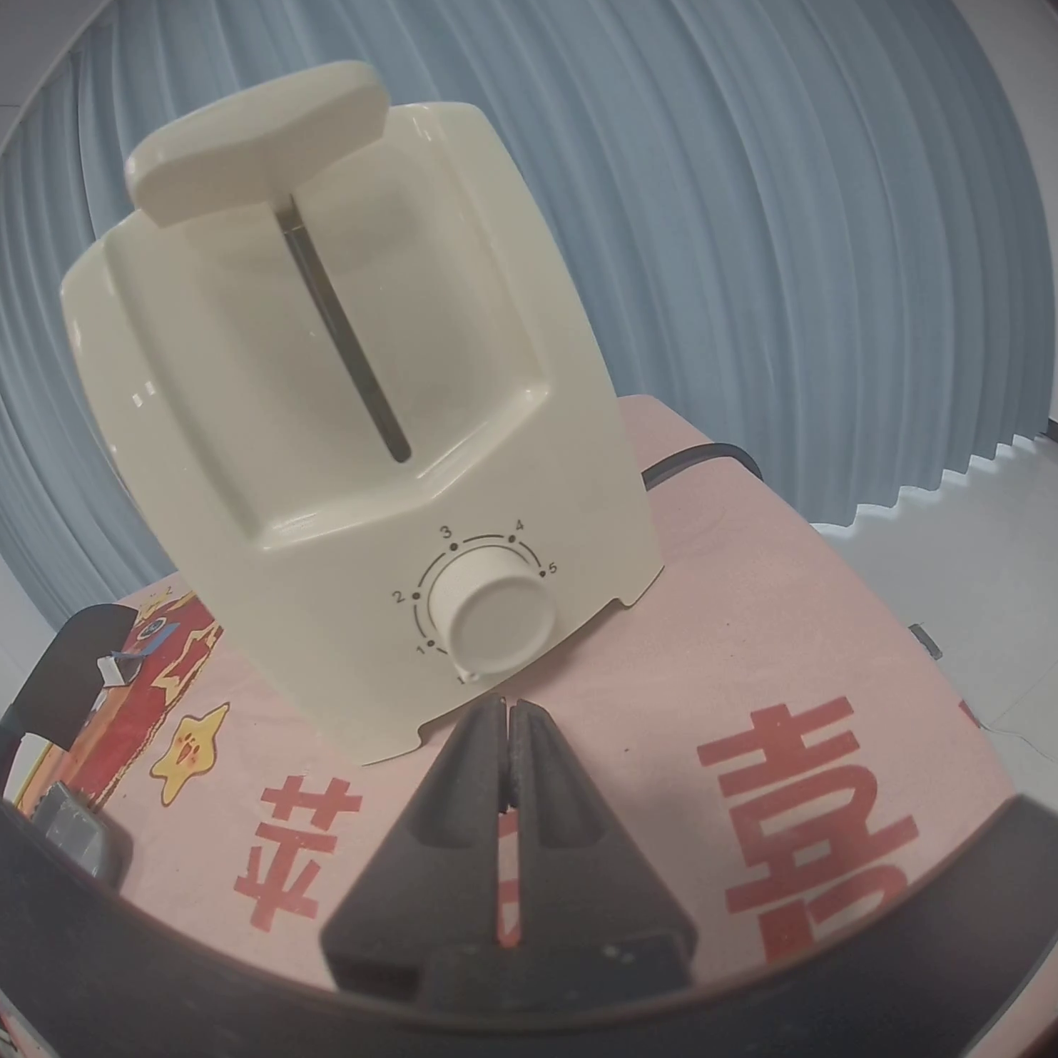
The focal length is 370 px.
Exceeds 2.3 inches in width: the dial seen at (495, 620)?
no
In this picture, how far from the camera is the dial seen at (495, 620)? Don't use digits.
three inches
